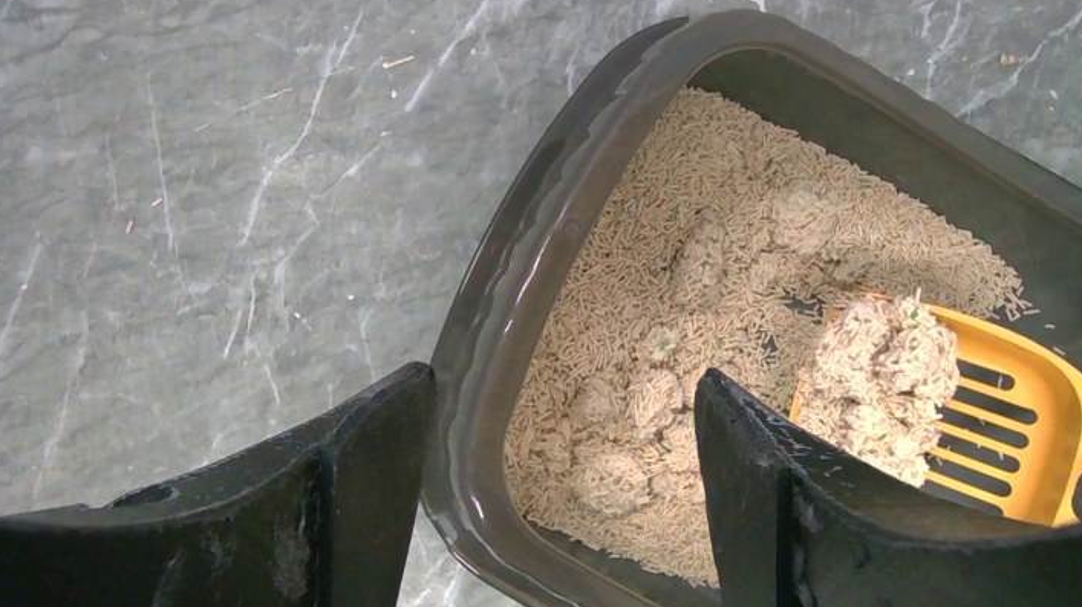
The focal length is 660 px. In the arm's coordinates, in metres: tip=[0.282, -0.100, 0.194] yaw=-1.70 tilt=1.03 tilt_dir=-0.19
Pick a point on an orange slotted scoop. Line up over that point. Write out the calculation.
Orange slotted scoop: at (1030, 433)
Where the gripper would land: (537, 381)
Error right in the picture ≈ 0.196 m
Error up in the picture ≈ -0.018 m
Picture right, in the arm's axes = (cos(yaw), sin(yaw)) = (cos(-1.70), sin(-1.70)) = (-0.129, -0.992)
Picture up, in the arm's axes = (-sin(yaw), cos(yaw)) = (0.992, -0.129)
Move = error right * picture right + error up * picture up = 0.196 * (-0.129, -0.992) + (-0.018) * (0.992, -0.129) = (-0.043, -0.192) m
Target = tip + move = (0.282, -0.100) + (-0.043, -0.192) = (0.239, -0.292) m
Length of the move = sqrt((-0.043)^2 + (-0.192)^2) = 0.197 m
Lined up already (within 0.02 m)? 0.197 >= 0.02, so no
